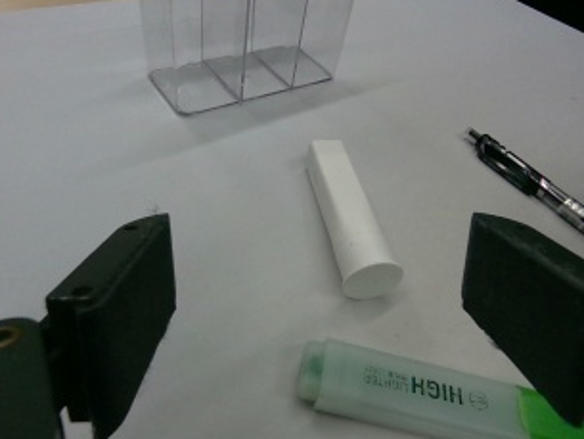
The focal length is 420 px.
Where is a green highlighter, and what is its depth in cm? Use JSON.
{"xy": [418, 393], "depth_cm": 14.6}
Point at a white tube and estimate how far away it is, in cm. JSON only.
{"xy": [351, 217], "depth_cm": 19.0}
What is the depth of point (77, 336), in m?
0.063
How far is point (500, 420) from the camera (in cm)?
14.4
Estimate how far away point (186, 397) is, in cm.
14.8
